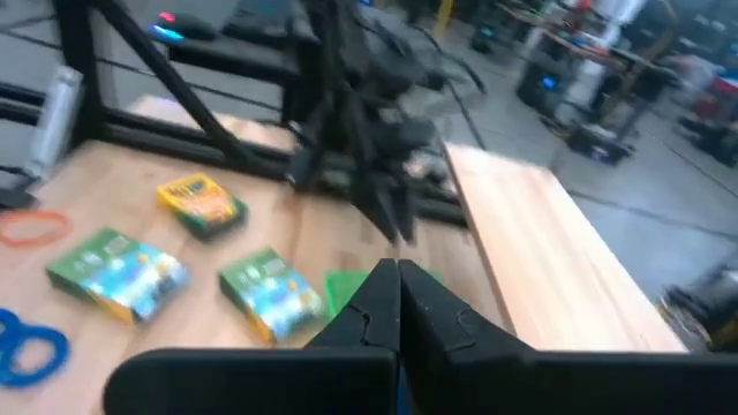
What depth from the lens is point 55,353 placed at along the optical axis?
332 mm

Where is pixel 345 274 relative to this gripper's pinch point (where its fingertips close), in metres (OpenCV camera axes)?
(-0.035, 0.058, 0.327)

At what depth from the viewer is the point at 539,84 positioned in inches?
185.36

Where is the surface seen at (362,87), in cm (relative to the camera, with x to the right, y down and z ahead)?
(-0.5, -14.8, 45.6)

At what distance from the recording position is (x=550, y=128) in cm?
443.8

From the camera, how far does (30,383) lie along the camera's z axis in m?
0.310

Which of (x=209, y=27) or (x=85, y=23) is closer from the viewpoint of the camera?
(x=85, y=23)

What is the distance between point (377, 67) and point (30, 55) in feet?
9.500

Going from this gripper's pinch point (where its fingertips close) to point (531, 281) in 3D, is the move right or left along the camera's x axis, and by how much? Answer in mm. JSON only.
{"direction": "right", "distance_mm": 153}

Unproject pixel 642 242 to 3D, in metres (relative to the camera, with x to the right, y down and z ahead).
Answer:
(2.181, 0.266, 2.931)

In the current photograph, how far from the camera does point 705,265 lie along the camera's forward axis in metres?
2.921

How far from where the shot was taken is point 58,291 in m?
0.376

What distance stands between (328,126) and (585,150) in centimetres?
443.9

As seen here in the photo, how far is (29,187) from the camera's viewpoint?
46.2 centimetres

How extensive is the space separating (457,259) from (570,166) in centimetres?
361.5

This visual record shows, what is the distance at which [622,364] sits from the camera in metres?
0.035

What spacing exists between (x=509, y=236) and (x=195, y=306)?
1.173ft

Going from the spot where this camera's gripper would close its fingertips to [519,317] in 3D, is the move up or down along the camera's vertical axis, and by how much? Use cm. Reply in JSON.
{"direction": "down", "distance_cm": 7.7}

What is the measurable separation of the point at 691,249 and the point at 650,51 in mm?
2363

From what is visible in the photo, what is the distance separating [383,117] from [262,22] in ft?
2.416

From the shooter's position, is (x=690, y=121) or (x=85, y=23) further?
(x=690, y=121)

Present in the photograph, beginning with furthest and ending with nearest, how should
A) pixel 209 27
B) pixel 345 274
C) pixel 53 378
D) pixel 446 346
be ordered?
pixel 209 27
pixel 345 274
pixel 53 378
pixel 446 346

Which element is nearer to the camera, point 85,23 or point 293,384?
point 293,384

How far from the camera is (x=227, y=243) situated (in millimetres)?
491

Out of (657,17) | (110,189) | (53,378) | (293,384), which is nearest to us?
(293,384)

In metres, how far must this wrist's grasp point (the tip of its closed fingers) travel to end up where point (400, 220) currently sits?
0.343

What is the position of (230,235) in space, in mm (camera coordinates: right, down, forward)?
(-183, 36, 503)
